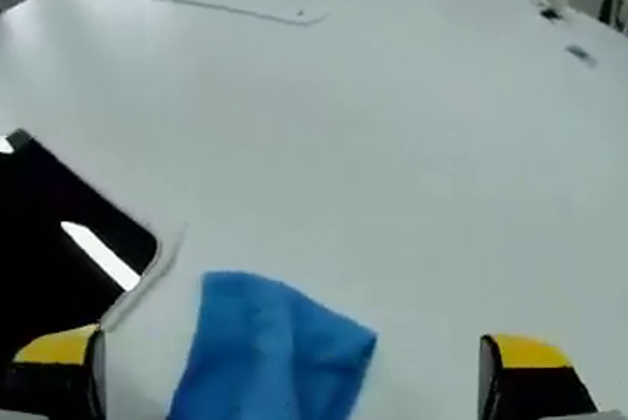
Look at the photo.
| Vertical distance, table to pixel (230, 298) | 1.9 centimeters |
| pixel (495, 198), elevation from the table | 0.0 centimeters |
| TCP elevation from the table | 5.0 centimeters |
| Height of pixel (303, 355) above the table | 2.0 centimeters |
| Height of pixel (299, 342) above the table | 2.1 centimeters |
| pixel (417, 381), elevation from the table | 0.0 centimeters |
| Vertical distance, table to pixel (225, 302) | 1.9 centimeters |
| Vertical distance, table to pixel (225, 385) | 1.6 centimeters |
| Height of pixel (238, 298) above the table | 1.9 centimeters |
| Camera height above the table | 18.1 centimeters |
